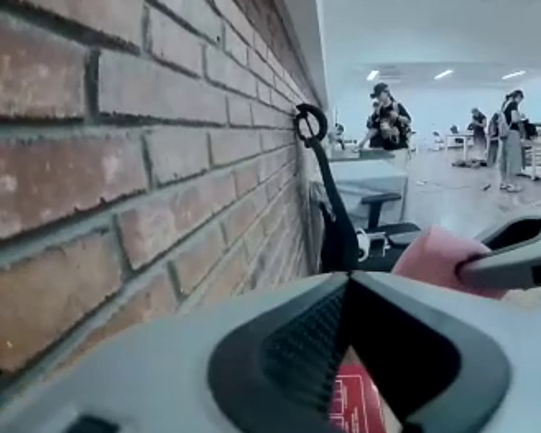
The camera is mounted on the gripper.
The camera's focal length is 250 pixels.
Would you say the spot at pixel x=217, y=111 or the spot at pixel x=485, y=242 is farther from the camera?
the spot at pixel x=217, y=111
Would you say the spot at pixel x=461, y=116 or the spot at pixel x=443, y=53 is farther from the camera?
the spot at pixel x=461, y=116
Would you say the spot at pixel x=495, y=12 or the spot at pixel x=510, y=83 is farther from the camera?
the spot at pixel x=510, y=83
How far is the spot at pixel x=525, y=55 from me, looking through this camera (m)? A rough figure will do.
2.1 metres
